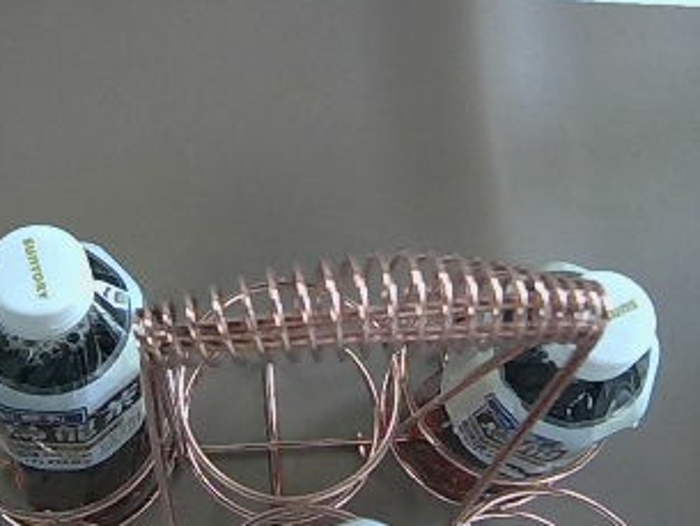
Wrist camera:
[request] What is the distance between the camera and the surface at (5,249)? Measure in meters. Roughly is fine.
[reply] The depth is 0.31m.
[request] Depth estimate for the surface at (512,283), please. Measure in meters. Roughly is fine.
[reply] 0.20m, roughly.
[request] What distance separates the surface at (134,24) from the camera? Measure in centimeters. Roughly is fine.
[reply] Approximately 59cm.
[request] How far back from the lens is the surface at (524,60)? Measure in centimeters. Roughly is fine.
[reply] It's about 61cm away.
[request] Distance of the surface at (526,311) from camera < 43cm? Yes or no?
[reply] Yes.
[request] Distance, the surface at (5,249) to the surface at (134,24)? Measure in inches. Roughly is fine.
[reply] Close to 12in.
